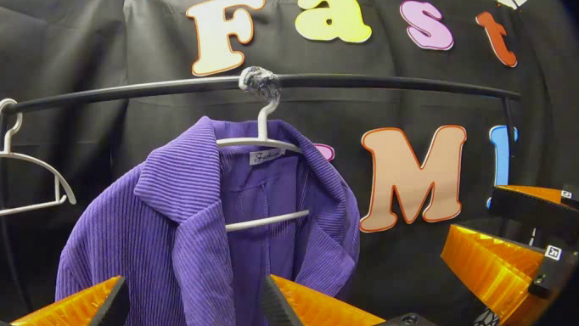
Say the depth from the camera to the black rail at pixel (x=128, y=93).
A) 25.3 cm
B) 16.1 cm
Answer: A) 25.3 cm
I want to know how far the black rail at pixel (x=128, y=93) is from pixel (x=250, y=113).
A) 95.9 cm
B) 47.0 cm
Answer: B) 47.0 cm
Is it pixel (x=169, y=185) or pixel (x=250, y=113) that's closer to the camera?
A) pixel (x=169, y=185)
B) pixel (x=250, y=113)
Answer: A) pixel (x=169, y=185)
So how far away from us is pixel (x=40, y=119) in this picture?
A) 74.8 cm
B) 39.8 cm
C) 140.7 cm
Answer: B) 39.8 cm
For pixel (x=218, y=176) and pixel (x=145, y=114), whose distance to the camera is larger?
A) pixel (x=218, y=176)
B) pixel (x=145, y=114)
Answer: B) pixel (x=145, y=114)
